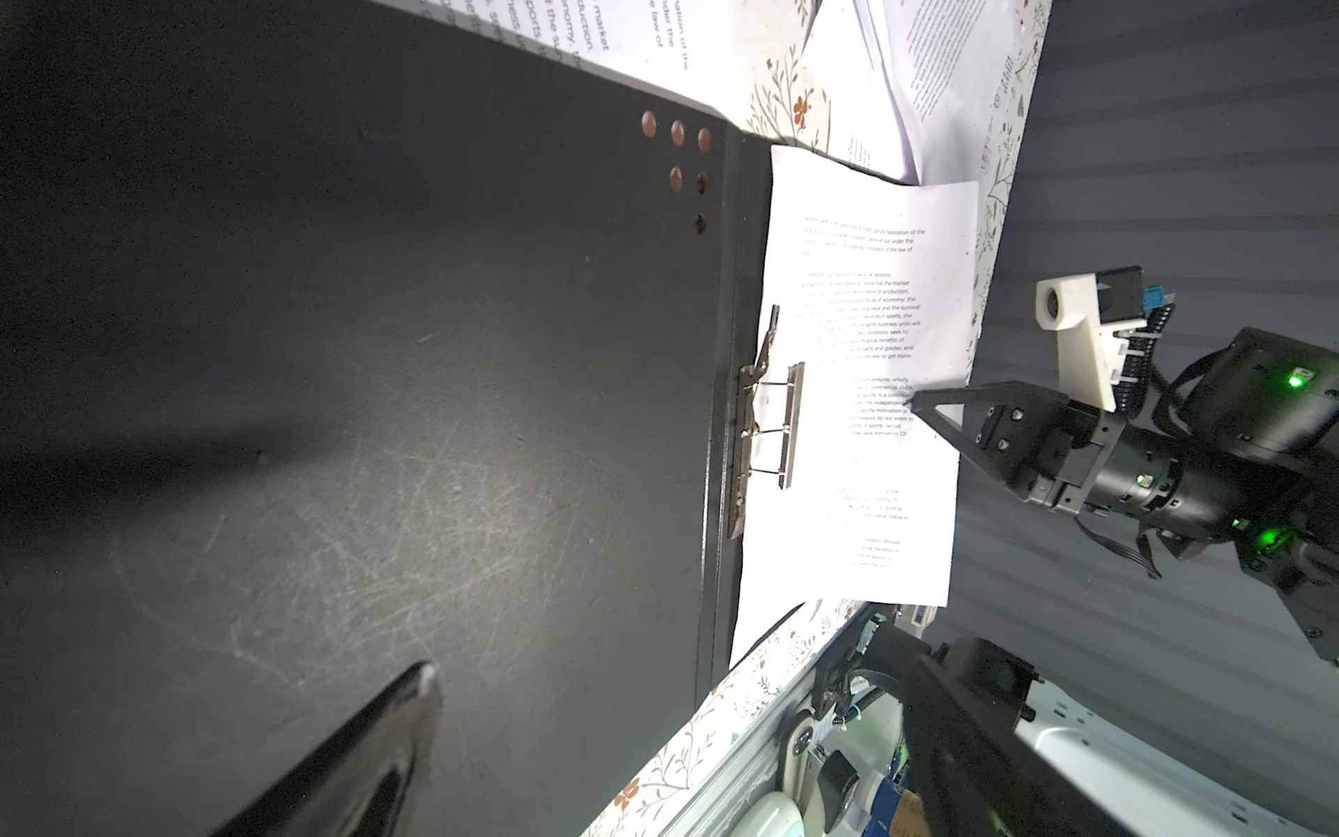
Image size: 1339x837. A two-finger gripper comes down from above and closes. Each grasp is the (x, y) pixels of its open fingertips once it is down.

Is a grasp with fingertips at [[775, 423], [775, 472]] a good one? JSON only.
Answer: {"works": false, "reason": "too_narrow"}

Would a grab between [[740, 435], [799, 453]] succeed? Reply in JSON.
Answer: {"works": true}

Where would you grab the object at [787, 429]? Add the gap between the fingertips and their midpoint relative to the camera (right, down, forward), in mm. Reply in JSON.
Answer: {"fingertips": [[773, 503], [774, 388]], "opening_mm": 73, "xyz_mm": [62, 16, 282]}

